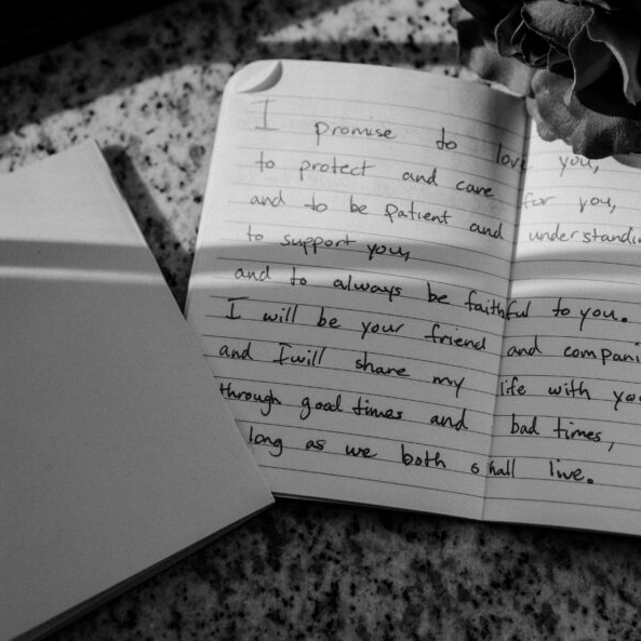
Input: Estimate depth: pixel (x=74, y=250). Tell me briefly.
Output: Pixel (x=74, y=250) is at a depth of 30.6 cm.
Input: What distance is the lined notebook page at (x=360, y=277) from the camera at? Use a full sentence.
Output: The distance between the lens and the lined notebook page at (x=360, y=277) is 31.1 cm.
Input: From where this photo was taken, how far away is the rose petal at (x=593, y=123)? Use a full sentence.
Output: The picture puts the rose petal at (x=593, y=123) at a depth of 29.0 cm.
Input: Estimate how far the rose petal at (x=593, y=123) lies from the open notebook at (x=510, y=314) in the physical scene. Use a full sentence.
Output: The distance from the open notebook at (x=510, y=314) to the rose petal at (x=593, y=123) is 6.2 cm.
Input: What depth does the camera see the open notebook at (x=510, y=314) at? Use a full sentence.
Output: The camera sees the open notebook at (x=510, y=314) at a depth of 31.0 cm.
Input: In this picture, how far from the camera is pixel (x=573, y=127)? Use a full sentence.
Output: In this image, the depth of pixel (x=573, y=127) is roughly 29.6 cm.
